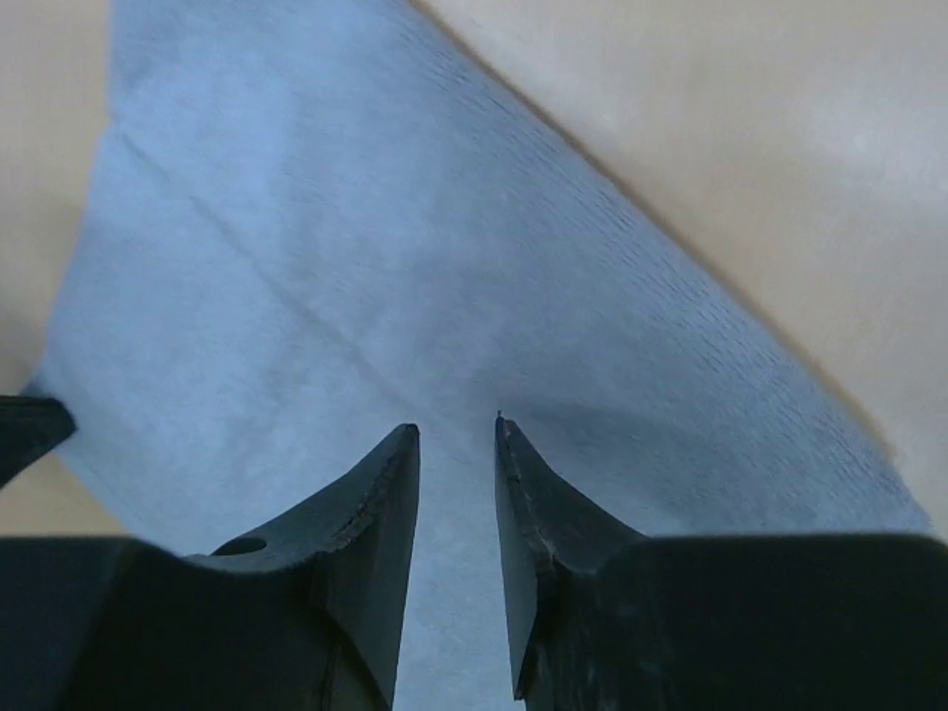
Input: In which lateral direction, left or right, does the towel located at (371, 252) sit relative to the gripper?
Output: left
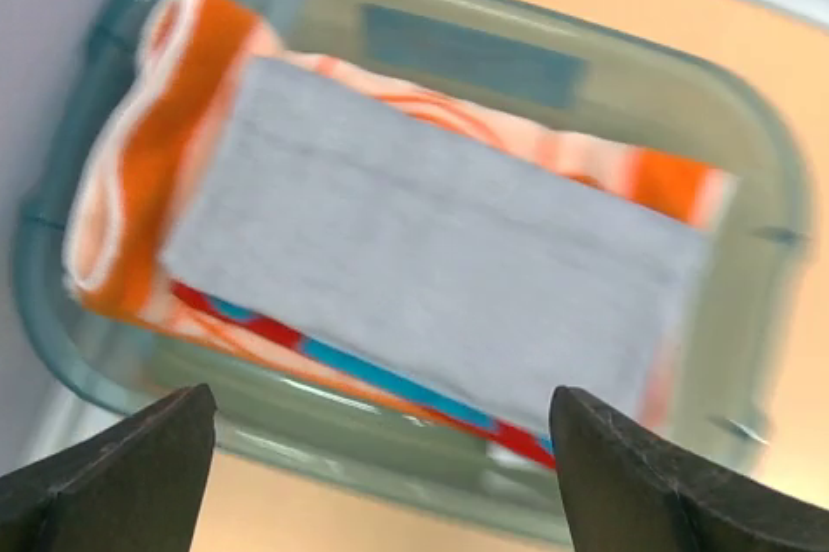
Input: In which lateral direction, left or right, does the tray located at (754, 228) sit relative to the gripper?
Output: right
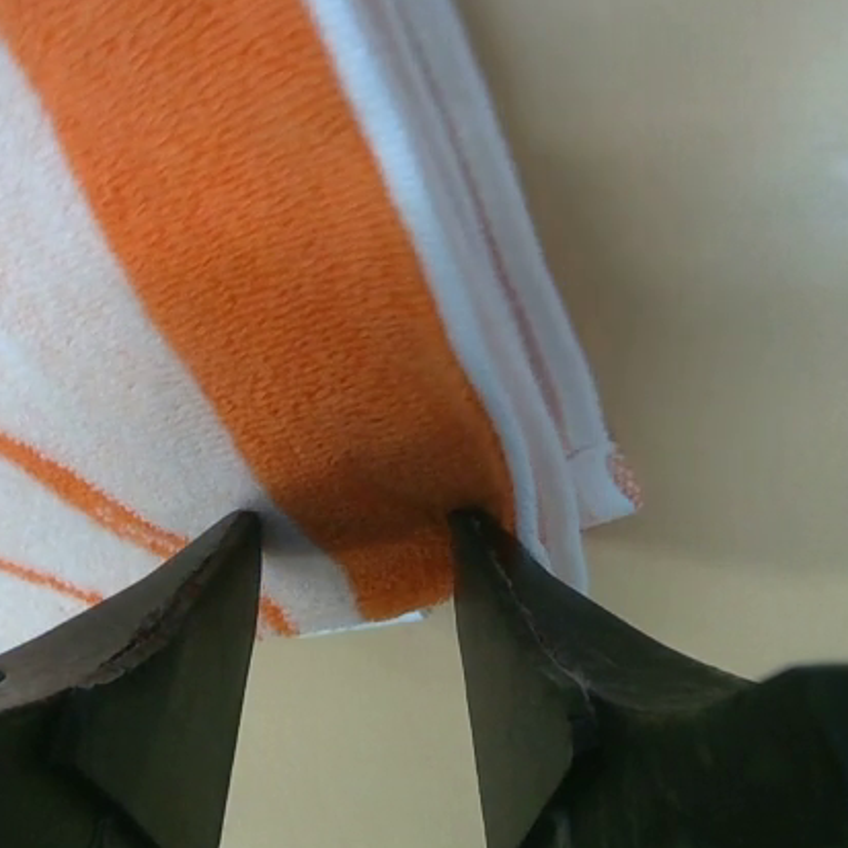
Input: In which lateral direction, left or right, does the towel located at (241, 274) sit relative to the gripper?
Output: left
